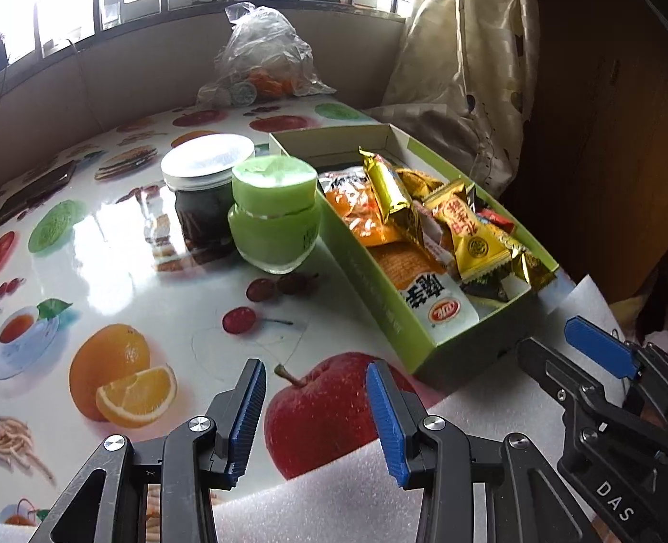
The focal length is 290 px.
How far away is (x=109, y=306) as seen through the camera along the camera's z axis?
15.9 centimetres

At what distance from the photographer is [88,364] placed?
12.8 cm

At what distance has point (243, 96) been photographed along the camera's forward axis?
0.439m

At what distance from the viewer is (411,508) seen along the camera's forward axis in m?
0.101

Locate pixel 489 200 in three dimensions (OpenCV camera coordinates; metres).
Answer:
(0.138, -0.064, 0.230)

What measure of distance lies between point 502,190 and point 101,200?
731 millimetres

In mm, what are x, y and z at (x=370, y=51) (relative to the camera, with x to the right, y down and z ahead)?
(103, -566, 596)

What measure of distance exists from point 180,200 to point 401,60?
699 millimetres

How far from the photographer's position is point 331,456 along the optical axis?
12.1cm

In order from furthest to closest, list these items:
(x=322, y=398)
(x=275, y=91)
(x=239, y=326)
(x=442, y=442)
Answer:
(x=275, y=91)
(x=239, y=326)
(x=322, y=398)
(x=442, y=442)

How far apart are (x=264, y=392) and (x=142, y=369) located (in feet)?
0.281

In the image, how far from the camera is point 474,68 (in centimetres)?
48.1

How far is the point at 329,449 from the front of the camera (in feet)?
0.406

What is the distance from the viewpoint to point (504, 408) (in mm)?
139

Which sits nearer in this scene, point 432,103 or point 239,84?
point 239,84

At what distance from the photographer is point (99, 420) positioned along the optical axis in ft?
0.357

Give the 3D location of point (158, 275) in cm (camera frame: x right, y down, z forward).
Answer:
(-12.4, 0.1, 18.2)

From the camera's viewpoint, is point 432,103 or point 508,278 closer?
point 508,278

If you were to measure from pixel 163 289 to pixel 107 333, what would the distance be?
0.051 meters

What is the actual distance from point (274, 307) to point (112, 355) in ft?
0.359

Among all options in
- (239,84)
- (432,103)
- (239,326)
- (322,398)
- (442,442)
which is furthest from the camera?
(432,103)

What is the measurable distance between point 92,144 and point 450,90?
0.796 meters
